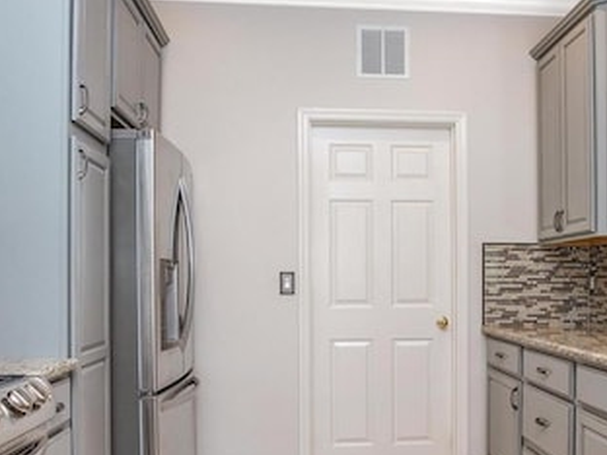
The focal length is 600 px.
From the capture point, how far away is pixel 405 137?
3480mm

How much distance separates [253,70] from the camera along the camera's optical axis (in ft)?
11.2

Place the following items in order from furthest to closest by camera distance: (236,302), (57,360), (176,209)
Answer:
(236,302)
(176,209)
(57,360)

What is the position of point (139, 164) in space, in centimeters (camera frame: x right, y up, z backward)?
(-65, 24, -252)

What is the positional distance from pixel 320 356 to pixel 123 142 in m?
1.56

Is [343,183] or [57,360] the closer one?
[57,360]

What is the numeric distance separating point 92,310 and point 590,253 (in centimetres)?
267

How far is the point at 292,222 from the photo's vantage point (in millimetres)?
3320

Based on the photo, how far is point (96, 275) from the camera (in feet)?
7.58

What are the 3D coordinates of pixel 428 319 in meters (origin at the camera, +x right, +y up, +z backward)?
(0.73, -0.54, -3.37)

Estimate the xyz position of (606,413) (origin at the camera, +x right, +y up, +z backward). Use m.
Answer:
(1.07, -0.66, -1.98)

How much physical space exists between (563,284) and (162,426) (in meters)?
2.29

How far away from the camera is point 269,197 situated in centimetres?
334

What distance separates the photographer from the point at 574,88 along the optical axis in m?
2.90

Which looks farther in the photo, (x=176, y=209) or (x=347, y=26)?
(x=347, y=26)

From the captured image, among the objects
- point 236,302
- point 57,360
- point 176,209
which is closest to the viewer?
point 57,360

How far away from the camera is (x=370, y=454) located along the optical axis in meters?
3.30

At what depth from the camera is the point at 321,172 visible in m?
3.46

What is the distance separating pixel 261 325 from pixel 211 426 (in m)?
0.61

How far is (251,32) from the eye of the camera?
3446mm

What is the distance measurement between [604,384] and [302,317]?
1.66 metres

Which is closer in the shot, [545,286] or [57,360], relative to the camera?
[57,360]

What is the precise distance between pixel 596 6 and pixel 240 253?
2101 mm
